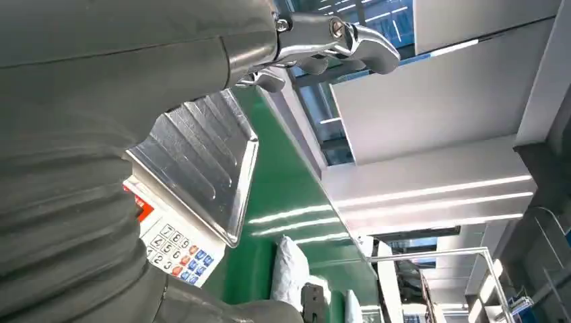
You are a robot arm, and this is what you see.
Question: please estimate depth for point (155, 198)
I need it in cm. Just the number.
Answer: 30.1

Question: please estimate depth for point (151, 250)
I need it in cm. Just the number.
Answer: 29.9

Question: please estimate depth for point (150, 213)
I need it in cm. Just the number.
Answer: 29.7

